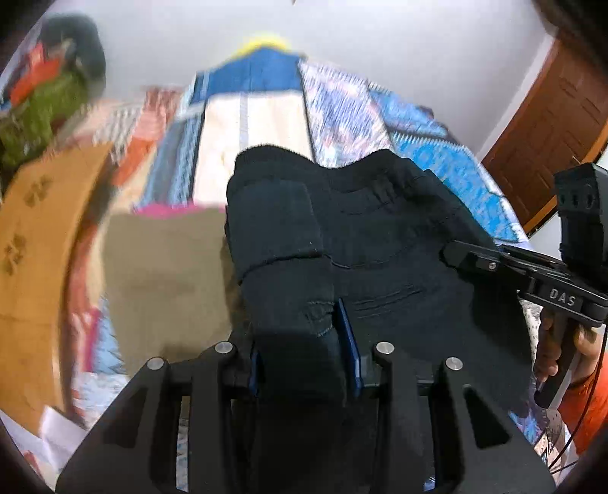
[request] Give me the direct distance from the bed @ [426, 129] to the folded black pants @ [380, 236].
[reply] 448 millimeters
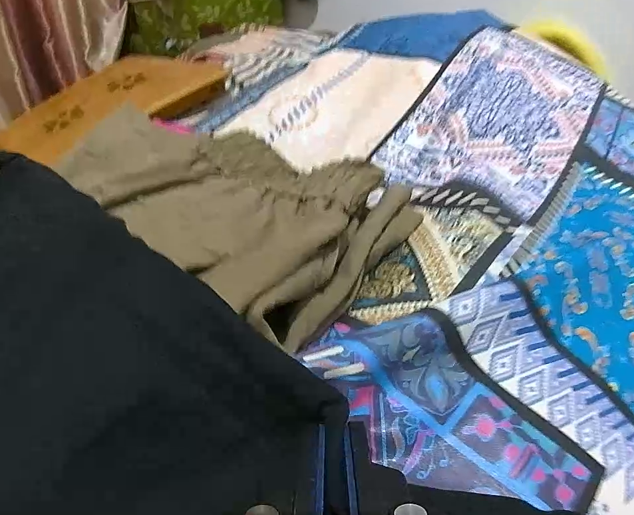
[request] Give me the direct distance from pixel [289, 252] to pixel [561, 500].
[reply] 162 millimeters
